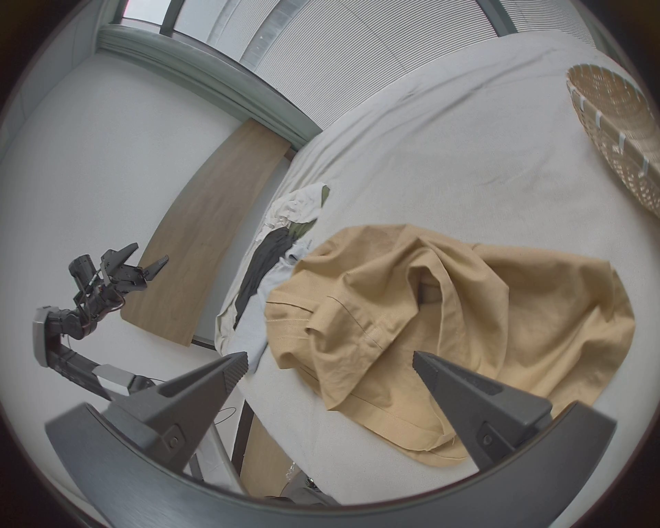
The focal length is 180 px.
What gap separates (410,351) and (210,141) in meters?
1.468

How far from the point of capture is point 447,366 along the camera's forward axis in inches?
2.52

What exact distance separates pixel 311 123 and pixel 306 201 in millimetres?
946

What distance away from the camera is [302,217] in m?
0.520

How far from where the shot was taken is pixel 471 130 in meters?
0.212

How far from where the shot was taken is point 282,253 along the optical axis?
18.42 inches

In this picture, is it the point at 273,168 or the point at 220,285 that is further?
the point at 273,168

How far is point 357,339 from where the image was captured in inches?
5.94

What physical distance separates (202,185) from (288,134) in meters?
0.726

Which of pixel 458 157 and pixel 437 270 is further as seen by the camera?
pixel 458 157

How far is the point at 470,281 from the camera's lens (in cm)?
10.3

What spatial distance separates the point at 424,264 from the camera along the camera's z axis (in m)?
0.117

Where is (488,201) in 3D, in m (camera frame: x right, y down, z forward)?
(0.196, -0.077, 0.165)

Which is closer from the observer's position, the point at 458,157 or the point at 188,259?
the point at 458,157

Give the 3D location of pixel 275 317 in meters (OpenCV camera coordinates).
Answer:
(-0.069, 0.067, 0.218)

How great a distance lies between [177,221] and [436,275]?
3.541ft

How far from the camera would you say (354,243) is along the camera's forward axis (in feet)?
0.783

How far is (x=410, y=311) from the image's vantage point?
143mm

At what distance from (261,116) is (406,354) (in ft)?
4.960

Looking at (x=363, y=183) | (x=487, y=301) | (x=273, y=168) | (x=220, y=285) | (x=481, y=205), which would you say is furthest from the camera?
(x=273, y=168)

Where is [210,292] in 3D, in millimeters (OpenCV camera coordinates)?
(-623, 143, 822)

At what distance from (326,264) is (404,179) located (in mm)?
214

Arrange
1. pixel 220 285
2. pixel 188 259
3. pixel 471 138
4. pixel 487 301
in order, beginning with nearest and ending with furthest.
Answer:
1. pixel 487 301
2. pixel 471 138
3. pixel 188 259
4. pixel 220 285
